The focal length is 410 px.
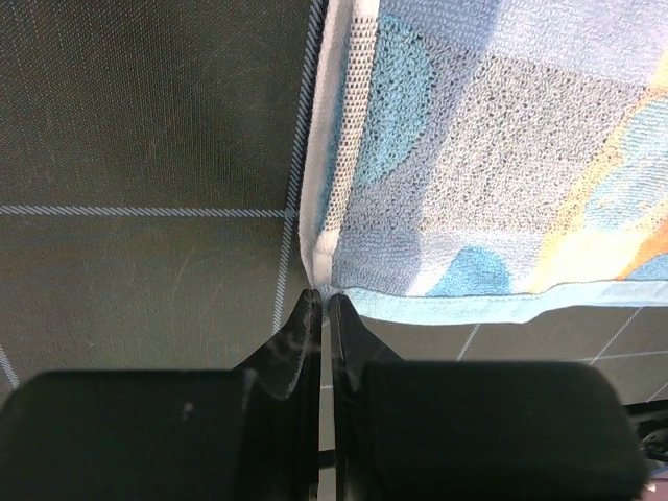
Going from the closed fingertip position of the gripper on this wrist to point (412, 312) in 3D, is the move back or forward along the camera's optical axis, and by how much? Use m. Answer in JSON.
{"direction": "forward", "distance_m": 0.034}

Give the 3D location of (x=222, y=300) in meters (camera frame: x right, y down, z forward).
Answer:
(-0.045, 0.019, 0.163)

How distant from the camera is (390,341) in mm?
204

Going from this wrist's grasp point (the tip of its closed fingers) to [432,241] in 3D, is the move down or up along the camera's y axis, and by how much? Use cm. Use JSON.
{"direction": "up", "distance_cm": 2.2}

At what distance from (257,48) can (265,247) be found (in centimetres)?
6.8

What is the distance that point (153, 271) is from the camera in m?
0.147

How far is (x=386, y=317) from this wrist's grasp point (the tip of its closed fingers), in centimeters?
4.3

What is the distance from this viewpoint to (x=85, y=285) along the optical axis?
0.144 metres

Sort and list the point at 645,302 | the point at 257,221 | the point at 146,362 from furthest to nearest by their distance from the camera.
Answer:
the point at 645,302, the point at 146,362, the point at 257,221

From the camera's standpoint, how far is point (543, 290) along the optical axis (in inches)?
7.65

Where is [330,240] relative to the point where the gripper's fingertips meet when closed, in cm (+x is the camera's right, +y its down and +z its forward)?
(0.2, -2.2, -0.5)

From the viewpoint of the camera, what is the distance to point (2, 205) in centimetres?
12.0

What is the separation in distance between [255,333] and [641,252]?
183 mm

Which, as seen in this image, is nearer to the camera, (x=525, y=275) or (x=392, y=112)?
(x=392, y=112)

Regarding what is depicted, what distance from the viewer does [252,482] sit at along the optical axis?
1.53 inches

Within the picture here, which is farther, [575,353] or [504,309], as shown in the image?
[575,353]

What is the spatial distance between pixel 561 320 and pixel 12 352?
260mm

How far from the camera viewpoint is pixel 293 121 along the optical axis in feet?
0.406

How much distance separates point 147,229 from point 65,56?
0.177 feet

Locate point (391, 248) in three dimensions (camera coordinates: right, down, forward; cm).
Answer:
(2.1, -0.1, 15.5)

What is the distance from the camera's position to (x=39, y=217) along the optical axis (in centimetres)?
12.5

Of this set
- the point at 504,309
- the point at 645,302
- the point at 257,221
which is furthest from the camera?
the point at 645,302

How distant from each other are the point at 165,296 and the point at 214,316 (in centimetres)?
2.2

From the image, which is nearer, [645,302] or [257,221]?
[257,221]

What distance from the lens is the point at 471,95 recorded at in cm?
12.2

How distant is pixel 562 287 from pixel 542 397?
188mm

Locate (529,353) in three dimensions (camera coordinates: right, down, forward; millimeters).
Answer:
(116, 60, 242)
